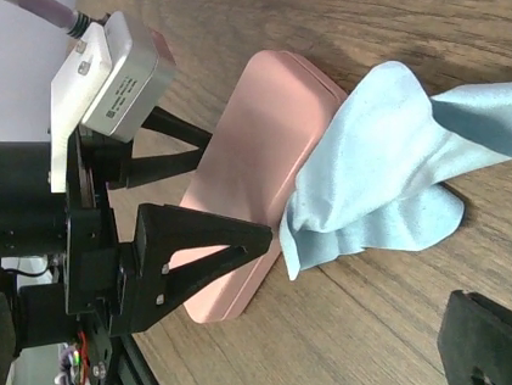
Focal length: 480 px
- What is the projected distance from the fingertips to the pink case at x=285, y=102 along the approach direction?
- About 147 millimetres.
- you're the gripper. is the light blue cloth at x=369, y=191 less than 250 millimetres from your fingertips? Return a boolean.
- True
- Is the pink case at x=285, y=102 sitting left or right of the fingertips?
- Right.
